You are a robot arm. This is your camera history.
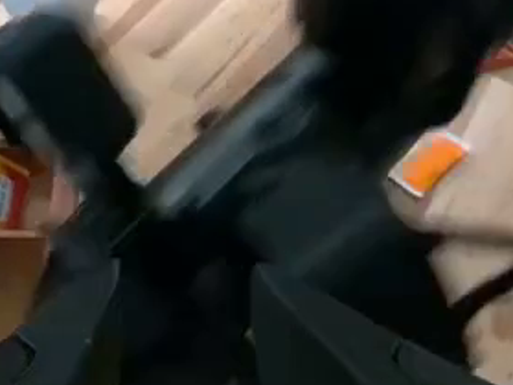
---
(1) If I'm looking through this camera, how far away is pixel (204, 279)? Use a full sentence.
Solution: The z-distance from the camera to pixel (204, 279) is 6.6 inches.
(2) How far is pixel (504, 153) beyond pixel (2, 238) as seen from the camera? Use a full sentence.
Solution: In this image, pixel (504, 153) is behind pixel (2, 238) by roughly 6.3 inches.
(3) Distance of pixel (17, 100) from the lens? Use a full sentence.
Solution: Seen from the camera, pixel (17, 100) lies at a depth of 5.2 inches.
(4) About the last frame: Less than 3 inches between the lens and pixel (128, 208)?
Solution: no
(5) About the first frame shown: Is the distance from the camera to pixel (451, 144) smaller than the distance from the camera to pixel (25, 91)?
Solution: no
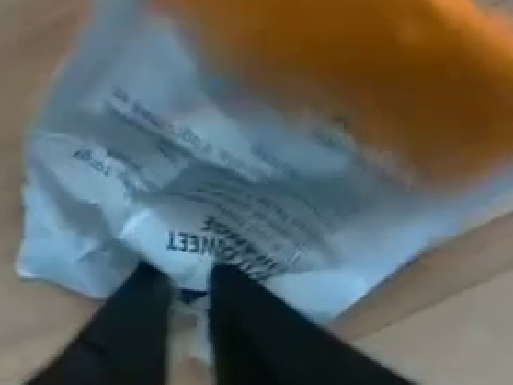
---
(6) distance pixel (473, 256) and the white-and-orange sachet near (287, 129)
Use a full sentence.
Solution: Going straight from pixel (473, 256) to the white-and-orange sachet near (287, 129) covers 1.4 inches.
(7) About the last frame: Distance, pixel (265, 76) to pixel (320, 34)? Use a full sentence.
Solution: A string stretched from pixel (265, 76) to pixel (320, 34) would measure 0.3 inches.
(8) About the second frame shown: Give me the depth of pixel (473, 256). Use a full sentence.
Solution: The range from the camera to pixel (473, 256) is 3.8 inches.
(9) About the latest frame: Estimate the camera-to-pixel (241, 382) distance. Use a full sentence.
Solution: The distance from the camera to pixel (241, 382) is 3.3 inches.
